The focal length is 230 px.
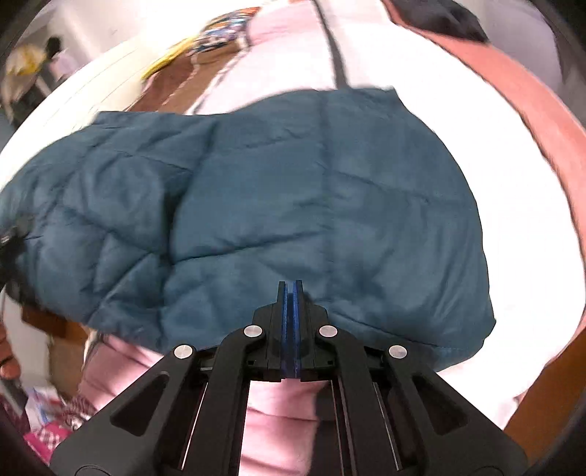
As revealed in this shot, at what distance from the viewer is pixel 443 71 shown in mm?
278

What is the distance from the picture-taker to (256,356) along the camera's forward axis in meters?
0.069

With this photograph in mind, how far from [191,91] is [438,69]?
770mm

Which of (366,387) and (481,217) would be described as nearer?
(366,387)

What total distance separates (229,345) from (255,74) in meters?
0.618

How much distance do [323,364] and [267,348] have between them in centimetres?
2.1

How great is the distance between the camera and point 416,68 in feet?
0.995

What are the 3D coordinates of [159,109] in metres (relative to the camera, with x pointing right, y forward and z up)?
(-0.525, 0.674, 0.492)

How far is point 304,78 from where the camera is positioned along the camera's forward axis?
380 mm

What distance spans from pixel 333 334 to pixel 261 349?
2.7 cm

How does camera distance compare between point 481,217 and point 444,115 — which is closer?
point 481,217

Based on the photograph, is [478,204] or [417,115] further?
[417,115]

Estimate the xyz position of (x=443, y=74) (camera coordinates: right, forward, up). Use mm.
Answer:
(302, 274, 313)

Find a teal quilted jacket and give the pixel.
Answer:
(293,205)

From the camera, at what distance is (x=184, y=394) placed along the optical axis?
0.048m

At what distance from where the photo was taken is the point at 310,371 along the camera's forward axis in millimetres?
64

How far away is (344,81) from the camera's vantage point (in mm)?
336

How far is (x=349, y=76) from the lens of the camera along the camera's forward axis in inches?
13.39
